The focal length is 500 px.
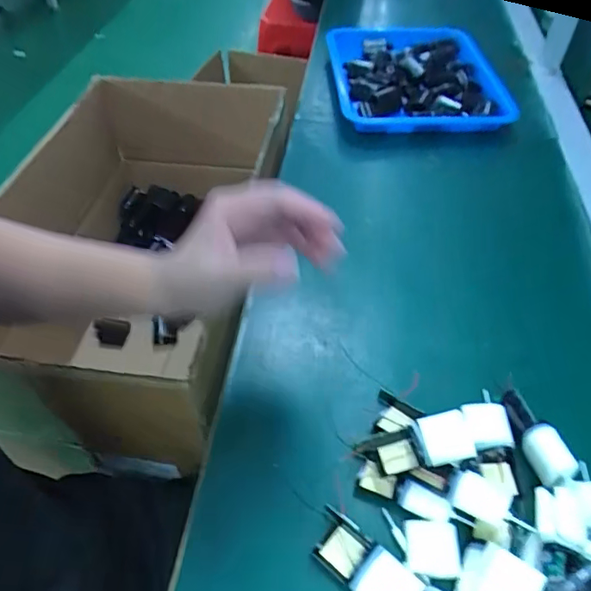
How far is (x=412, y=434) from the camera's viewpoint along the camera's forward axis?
39.6 centimetres

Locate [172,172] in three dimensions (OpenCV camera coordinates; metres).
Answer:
(-0.218, -0.218, 0.884)

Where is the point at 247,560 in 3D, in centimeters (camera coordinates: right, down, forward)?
(-3.6, 19.7, 36.9)

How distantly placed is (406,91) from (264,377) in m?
0.554

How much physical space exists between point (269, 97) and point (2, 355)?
0.486m

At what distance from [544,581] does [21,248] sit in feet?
1.431

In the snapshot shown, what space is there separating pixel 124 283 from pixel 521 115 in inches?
24.56

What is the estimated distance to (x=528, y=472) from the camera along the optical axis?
397 mm

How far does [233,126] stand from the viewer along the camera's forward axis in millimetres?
770

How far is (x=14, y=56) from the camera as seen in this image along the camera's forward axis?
6.797ft

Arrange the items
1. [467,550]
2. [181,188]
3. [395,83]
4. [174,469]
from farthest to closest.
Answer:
[181,188] > [395,83] > [174,469] > [467,550]

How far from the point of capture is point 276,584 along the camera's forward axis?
358mm

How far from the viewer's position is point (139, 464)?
0.550m

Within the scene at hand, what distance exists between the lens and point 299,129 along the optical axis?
0.729 m

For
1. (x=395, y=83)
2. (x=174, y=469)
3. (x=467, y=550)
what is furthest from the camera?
(x=395, y=83)

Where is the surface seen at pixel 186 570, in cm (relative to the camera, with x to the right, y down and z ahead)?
(-8.0, 20.2, 36.4)

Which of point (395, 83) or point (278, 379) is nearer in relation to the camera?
point (278, 379)

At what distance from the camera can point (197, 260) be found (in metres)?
0.362

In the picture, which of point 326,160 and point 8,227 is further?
point 326,160

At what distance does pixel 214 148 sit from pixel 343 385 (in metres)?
0.517

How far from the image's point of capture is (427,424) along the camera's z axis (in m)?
0.399

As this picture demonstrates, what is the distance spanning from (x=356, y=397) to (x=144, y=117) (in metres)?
0.569
